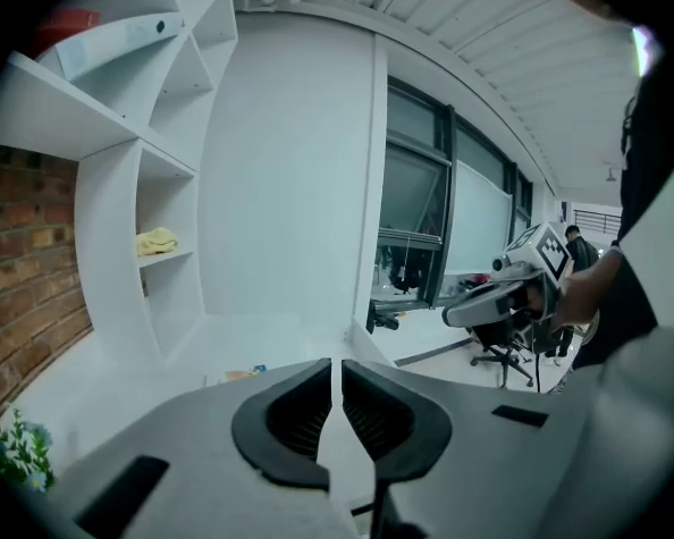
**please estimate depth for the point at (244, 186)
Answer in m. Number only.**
0.747

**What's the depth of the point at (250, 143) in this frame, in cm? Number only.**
70.2

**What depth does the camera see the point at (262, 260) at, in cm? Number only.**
85.1

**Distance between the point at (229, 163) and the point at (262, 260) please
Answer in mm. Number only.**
523

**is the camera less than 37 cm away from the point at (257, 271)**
no

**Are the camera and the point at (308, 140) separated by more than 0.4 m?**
yes

